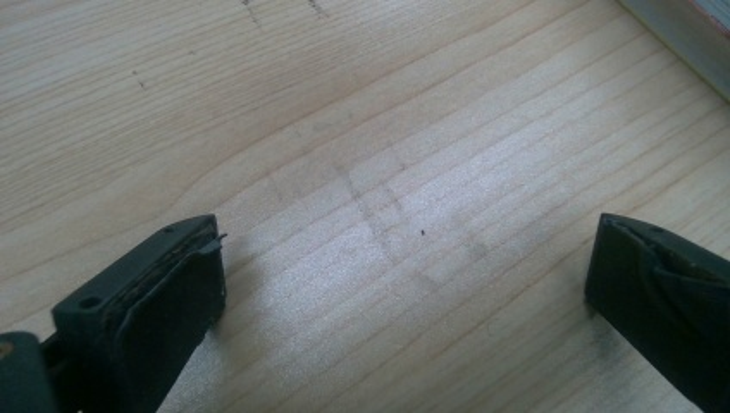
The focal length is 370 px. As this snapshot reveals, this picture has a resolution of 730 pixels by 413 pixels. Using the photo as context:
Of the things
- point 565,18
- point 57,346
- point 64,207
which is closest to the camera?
point 57,346

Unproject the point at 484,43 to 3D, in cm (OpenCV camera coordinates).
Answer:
(4.0, -5.4, 12.4)

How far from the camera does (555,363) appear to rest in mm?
92

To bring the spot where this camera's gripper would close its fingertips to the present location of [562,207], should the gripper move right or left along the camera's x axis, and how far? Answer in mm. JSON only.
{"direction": "right", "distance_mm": 45}

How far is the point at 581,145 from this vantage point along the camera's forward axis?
0.366ft

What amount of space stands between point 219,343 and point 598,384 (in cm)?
9.4

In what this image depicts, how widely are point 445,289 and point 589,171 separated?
0.056 metres

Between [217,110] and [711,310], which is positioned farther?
[217,110]

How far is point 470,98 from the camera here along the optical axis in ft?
0.383

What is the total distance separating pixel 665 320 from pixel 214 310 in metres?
0.091

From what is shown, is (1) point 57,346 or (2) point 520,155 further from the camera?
(2) point 520,155

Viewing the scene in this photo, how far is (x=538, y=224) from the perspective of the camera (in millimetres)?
103

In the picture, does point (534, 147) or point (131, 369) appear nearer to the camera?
point (131, 369)

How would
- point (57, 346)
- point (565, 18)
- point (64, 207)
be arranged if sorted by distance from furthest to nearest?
point (565, 18)
point (64, 207)
point (57, 346)

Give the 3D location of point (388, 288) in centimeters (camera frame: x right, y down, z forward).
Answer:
(0.6, 2.2, 9.8)

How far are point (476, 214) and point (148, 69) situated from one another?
0.370 feet

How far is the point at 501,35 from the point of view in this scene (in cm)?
12.5

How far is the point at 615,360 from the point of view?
92 millimetres

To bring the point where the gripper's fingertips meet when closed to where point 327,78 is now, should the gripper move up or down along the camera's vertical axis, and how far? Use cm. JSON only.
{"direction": "up", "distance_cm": 4.8}

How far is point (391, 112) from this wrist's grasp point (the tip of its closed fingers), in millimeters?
35

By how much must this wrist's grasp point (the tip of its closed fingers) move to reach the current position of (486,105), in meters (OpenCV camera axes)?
(0.028, -0.038, 0.003)

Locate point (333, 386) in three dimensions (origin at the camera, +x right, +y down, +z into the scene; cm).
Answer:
(-0.7, 4.4, 9.0)

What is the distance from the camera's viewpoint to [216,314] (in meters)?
0.089

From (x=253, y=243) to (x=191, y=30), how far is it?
0.079m

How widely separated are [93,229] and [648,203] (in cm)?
15.6

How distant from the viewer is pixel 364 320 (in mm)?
95

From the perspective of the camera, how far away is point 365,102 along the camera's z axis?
0.381 feet
